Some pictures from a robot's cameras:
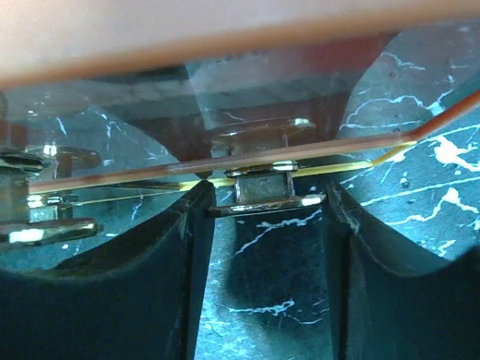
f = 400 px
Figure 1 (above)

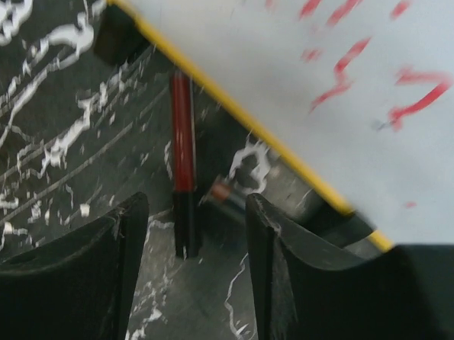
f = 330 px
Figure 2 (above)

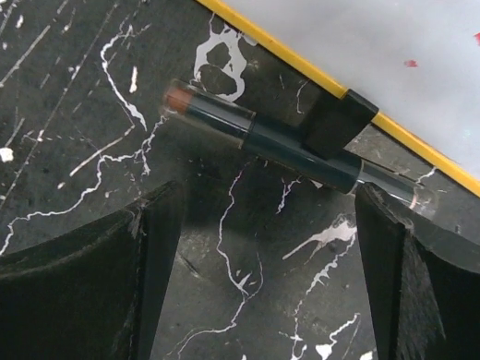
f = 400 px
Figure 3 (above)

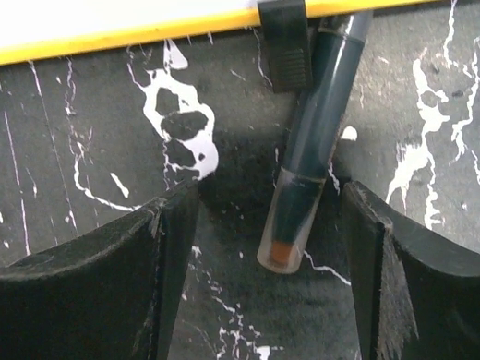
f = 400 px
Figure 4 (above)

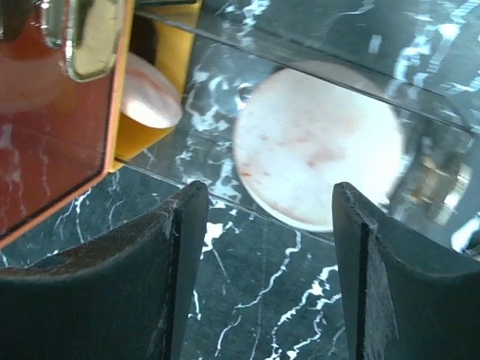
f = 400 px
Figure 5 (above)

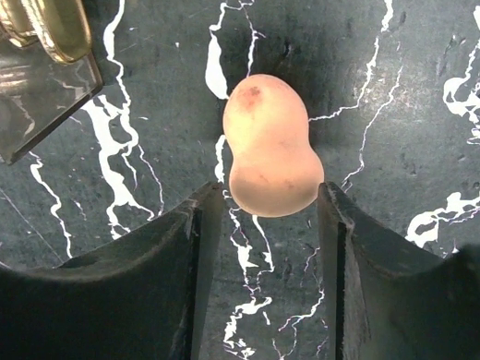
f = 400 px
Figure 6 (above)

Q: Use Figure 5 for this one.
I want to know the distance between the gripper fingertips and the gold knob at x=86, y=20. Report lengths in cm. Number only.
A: 8.3
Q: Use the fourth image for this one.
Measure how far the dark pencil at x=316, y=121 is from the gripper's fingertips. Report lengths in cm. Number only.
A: 3.3
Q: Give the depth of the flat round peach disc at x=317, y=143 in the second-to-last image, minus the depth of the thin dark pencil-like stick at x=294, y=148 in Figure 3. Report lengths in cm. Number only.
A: 4.6
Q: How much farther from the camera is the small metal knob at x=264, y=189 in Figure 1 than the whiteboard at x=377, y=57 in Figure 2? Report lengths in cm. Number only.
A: 2.5
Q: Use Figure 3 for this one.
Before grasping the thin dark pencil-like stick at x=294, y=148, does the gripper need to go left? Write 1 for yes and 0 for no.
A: 0
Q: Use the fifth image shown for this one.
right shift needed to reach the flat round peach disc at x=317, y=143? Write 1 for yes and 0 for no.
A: 1
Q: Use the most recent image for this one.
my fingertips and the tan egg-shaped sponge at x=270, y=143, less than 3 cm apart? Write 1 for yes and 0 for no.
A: 1
